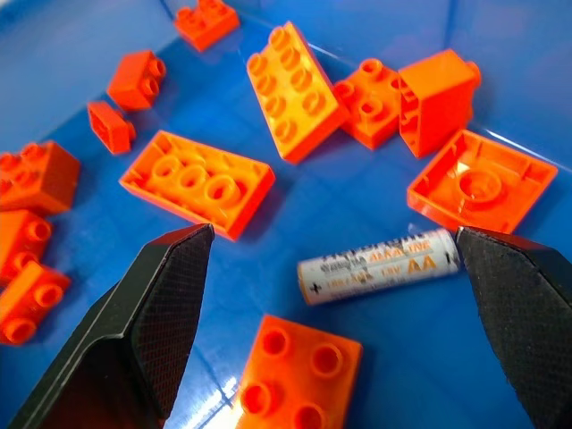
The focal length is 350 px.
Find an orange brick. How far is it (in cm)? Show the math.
Pixel: (302, 112)
Opposite edges: (263, 109), (323, 73)
Apparent size = √((323 − 263)² + (109 − 73)²) = 70 px
Physical size ≈ 3.0 cm
Distance from the camera = focal length × physical size / apparent size = 350 × 3.0 / 70 = 15.0 cm
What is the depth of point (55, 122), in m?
0.208
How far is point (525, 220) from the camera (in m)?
0.110
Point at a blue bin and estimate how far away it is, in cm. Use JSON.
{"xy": [432, 373], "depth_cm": 9.7}
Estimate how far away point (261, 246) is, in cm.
13.2
